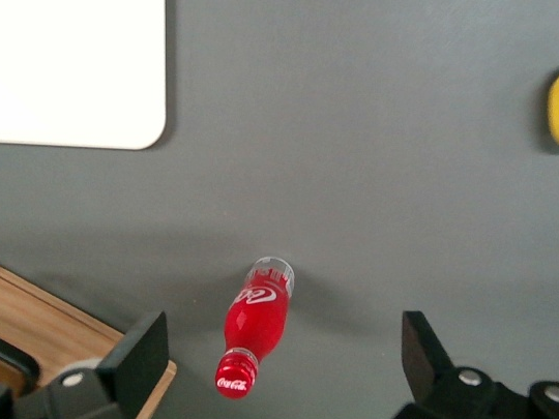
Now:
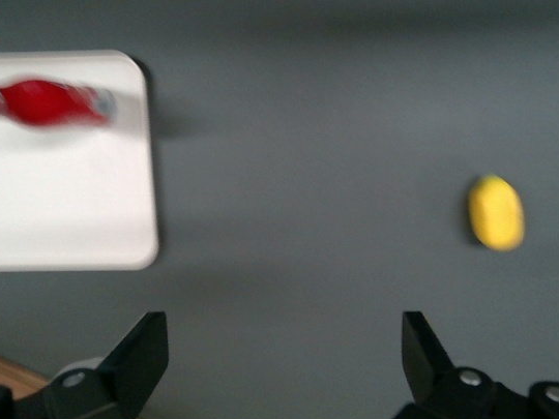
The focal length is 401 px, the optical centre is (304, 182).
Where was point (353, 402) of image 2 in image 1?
[390, 335]
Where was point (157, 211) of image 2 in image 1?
[170, 85]
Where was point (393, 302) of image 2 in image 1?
[448, 215]
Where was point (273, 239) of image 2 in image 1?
[309, 127]
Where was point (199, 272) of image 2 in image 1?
[216, 164]
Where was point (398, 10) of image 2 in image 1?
out of view
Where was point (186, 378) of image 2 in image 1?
[193, 294]
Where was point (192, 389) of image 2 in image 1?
[199, 308]
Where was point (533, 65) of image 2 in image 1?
out of view
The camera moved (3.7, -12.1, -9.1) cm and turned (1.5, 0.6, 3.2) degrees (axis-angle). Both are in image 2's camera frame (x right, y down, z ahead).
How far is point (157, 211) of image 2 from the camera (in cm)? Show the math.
Match in image 1: (170, 85)
Lens distortion: small
Corrected for the turn = (170, 85) rotated by (-1.5, -0.6, -3.2) degrees = (161, 103)
Shift in y = 103 − 211 = -108 px
Pixels from centre = 103 − 182 = -79 px
Depth = (focal length × move down − pixels from centre × move ahead) / shift = (401 × (-12.1) − (-79) × (-9.1)) / (-108) = (-4852.1 − 718.9) / (-108) = -5571 / (-108) = 51.6 cm
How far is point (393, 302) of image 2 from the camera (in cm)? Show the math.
Match in image 1: (448, 215)
Lens distortion: small
Corrected for the turn = (448, 215) rotated by (-1.5, -0.6, -3.2) degrees = (445, 217)
Shift in y = 217 − 302 = -85 px
Pixels from centre = 217 − 182 = 35 px
Depth = (focal length × move down − pixels from centre × move ahead) / shift = (401 × (-12.1) − 35 × (-9.1)) / (-85) = (-4852.1 − (-318.5)) / (-85) = -4533.6 / (-85) = 53.3 cm
